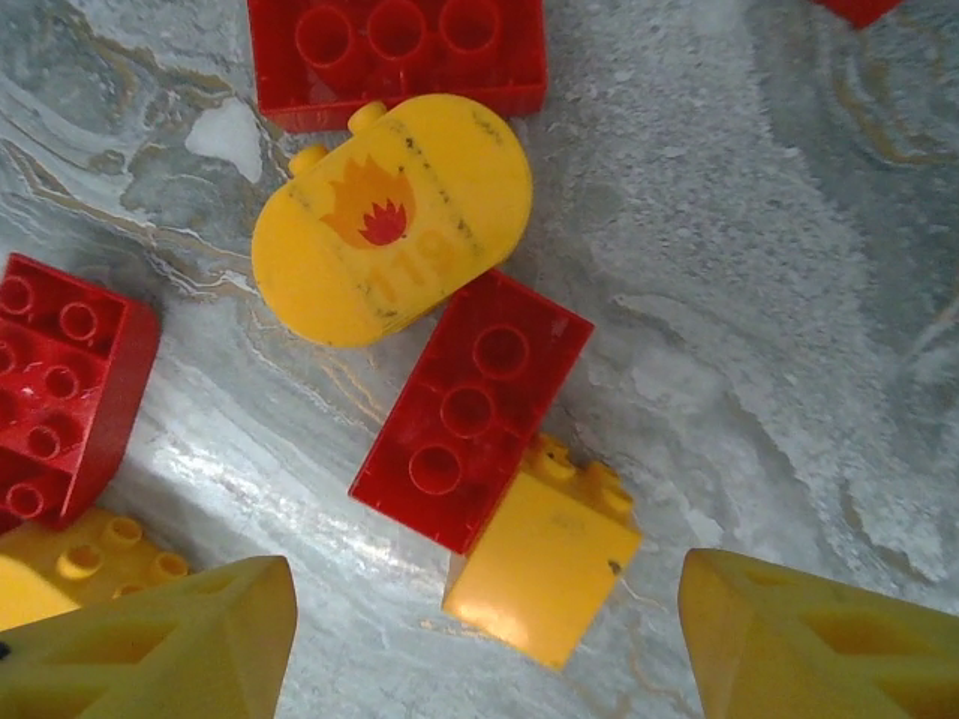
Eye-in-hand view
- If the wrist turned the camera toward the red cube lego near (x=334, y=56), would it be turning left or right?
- left
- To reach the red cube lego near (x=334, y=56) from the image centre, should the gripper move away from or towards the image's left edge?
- towards
